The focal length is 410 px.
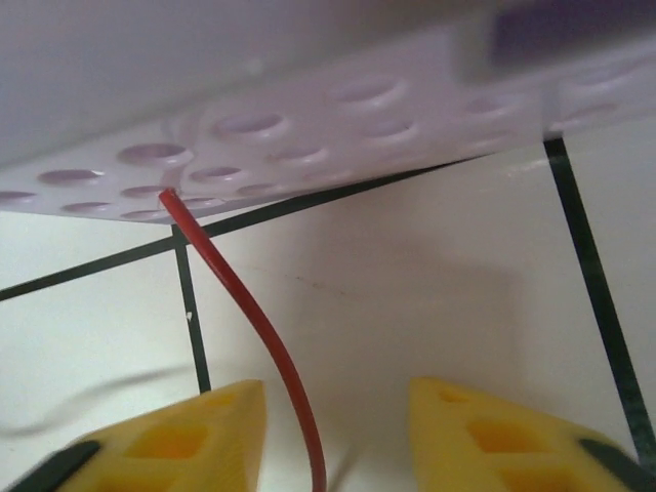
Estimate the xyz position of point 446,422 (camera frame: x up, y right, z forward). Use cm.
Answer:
(-2.9, 2.0, 6.9)

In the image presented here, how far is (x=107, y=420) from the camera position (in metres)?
0.124

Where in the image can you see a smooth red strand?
[270, 338]

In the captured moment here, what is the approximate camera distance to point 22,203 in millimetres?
68

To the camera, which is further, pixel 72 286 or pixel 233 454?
pixel 72 286

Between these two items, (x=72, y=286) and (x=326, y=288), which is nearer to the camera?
(x=326, y=288)

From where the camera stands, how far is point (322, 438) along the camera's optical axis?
0.331 ft

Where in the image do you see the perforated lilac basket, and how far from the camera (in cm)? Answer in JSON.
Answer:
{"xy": [308, 123], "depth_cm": 5.3}

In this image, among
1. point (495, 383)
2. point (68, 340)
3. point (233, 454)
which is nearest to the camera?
point (233, 454)

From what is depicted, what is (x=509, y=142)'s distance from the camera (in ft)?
0.266

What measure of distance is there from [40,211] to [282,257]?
0.053 m

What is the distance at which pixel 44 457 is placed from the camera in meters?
0.131

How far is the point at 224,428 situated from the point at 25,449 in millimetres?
112

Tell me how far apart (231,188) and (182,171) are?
16 mm

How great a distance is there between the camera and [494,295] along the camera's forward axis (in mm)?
90

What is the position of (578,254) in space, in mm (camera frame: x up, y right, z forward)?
(-1, 53, 85)

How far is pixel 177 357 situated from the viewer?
11.6 cm

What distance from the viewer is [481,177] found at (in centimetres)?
9.2

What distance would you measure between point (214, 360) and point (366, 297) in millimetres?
47
